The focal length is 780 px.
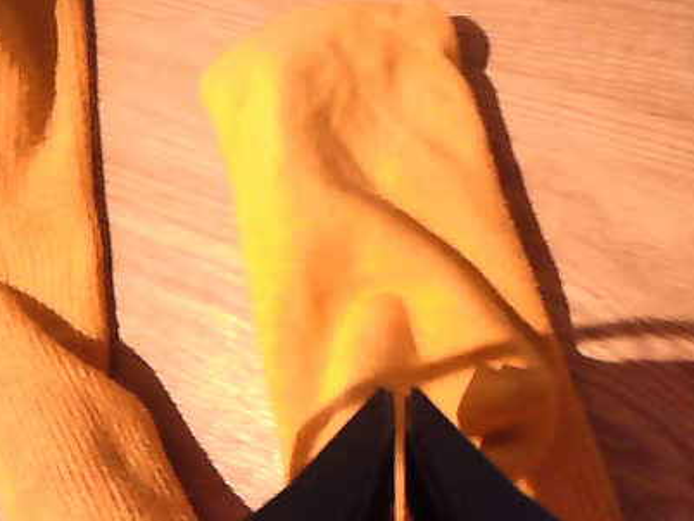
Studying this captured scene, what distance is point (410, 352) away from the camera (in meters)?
0.176

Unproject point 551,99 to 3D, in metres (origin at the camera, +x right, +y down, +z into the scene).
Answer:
(0.051, -0.040, 0.193)

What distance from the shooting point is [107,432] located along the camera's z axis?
19.3 cm

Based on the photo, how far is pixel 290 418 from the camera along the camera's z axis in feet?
0.606

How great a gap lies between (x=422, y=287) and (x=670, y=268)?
58 mm

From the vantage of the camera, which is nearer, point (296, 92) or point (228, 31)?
point (296, 92)

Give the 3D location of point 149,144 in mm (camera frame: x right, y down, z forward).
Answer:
(-56, -33, 225)

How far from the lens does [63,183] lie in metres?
0.222

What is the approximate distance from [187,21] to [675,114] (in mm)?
136

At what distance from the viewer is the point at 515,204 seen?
191 mm

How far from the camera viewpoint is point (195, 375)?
211 millimetres

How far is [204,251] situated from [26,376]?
5.4 cm

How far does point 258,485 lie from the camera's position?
0.662ft

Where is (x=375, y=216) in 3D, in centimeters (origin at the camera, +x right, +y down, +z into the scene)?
(0.7, -1.0, 18.4)

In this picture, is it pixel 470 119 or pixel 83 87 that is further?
pixel 83 87

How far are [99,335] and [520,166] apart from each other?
120 mm

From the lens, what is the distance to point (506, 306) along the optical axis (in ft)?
0.570

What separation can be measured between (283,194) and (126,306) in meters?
0.064

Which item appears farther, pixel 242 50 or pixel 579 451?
pixel 242 50

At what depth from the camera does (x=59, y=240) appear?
22.1cm

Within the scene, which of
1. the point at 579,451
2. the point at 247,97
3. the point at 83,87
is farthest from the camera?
the point at 83,87

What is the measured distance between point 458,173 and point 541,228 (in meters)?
0.025

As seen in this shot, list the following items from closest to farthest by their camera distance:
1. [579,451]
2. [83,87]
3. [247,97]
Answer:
[579,451]
[247,97]
[83,87]
